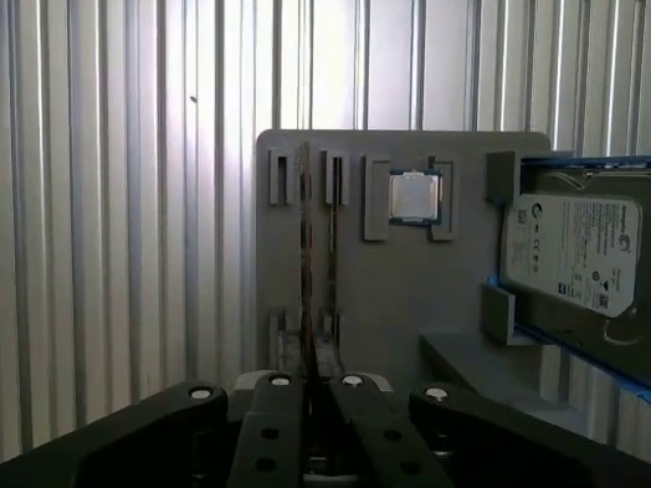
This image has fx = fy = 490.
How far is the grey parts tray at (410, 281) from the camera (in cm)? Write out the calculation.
Real span: about 17.9 cm
Edge pixels: (400, 388), (402, 132)
Apparent span = sqrt((402 - 400)^2 + (388 - 132)^2) = 256 px
Distance = focal length * real span / apparent span = 490 * 17.9 / 256 = 34.3 cm
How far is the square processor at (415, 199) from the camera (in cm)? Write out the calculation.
Real span: about 3.6 cm
Edge pixels: (415, 170), (415, 224)
Apparent span = 224 - 170 = 54 px
Distance = focal length * real span / apparent span = 490 * 3.6 / 54 = 32.7 cm
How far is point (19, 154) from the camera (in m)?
0.337
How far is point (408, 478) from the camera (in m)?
0.073
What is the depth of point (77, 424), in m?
0.351
